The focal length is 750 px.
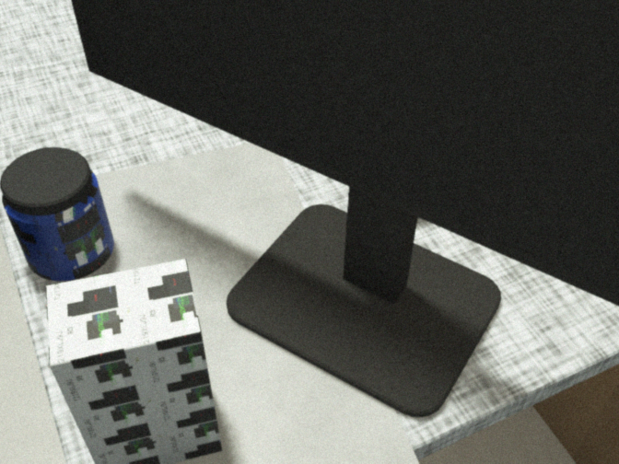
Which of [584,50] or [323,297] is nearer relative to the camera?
[584,50]

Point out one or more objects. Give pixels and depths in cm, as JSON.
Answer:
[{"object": "monitor", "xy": [466, 148], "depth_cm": 50.7}, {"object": "box", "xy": [134, 365], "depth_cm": 48.4}, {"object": "jar", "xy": [57, 214], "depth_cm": 65.2}]

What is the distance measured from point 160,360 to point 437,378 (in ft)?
0.839

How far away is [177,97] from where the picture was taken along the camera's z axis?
65.1 centimetres

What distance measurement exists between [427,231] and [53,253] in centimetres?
36.1

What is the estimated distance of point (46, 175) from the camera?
0.663 metres

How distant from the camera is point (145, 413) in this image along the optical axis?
1.736 feet

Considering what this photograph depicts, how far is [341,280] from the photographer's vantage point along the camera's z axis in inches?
27.81

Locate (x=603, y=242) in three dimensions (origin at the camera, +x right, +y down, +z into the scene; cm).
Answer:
(19.6, 0.7, 49.3)

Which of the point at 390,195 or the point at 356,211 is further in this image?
the point at 356,211

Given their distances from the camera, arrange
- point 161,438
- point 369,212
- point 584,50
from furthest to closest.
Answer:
point 369,212, point 161,438, point 584,50

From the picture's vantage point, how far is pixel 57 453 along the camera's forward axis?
132.5cm

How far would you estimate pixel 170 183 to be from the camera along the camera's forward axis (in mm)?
807

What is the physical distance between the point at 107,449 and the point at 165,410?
59mm

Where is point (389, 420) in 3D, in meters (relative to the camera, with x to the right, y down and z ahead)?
(0.066, 0.156, 0.620)

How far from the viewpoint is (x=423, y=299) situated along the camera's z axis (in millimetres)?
691

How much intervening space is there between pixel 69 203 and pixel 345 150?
249 mm

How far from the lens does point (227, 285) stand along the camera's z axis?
714mm
